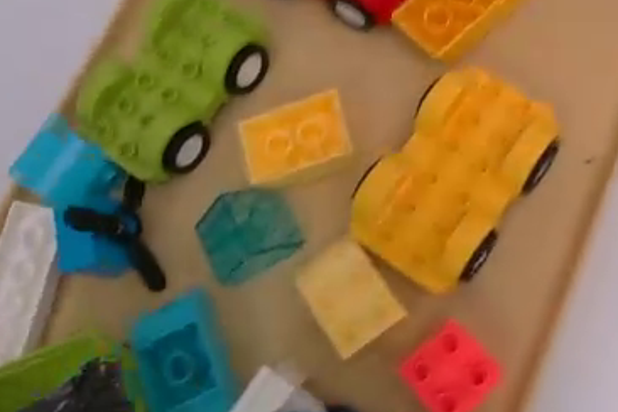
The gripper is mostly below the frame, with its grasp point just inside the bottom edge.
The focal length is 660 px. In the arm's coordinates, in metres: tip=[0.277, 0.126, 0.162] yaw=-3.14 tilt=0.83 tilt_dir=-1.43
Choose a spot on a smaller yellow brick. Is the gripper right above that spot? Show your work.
Smaller yellow brick: pixel (345, 289)
Where the gripper would land: (476, 404)
Gap right in the picture ~ -0.054 m
Gap up in the picture ~ 0.047 m
Picture right, in the arm's axes = (cos(yaw), sin(yaw)) = (cos(-3.14), sin(-3.14)) = (-1.000, -0.002)
Picture up, in the arm's axes = (-sin(yaw), cos(yaw)) = (0.002, -1.000)
Move = gap right * picture right + gap up * picture up = -0.054 * (-1.000, -0.002) + 0.047 * (0.002, -1.000) = (0.054, -0.047) m
Target = tip + move = (0.277, 0.126) + (0.054, -0.047) = (0.331, 0.079) m
Length of the move = sqrt(0.054**2 + (-0.047)**2) = 0.072 m
Lined up (within 0.02 m)? 0.072 >= 0.02, so no
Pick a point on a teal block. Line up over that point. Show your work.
Teal block: pixel (247, 230)
Where the gripper would land: (476, 404)
Gap right in the picture ~ -0.097 m
Gap up in the picture ~ 0.073 m
Picture right, in the arm's axes = (cos(yaw), sin(yaw)) = (cos(-3.14), sin(-3.14)) = (-1.000, -0.002)
Picture up, in the arm's axes = (-sin(yaw), cos(yaw)) = (0.002, -1.000)
Move = gap right * picture right + gap up * picture up = -0.097 * (-1.000, -0.002) + 0.073 * (0.002, -1.000) = (0.097, -0.073) m
Target = tip + move = (0.277, 0.126) + (0.097, -0.073) = (0.374, 0.053) m
Length of the move = sqrt(0.097**2 + (-0.073)**2) = 0.121 m
Lined up already (within 0.02 m)? 0.121 >= 0.02, so no
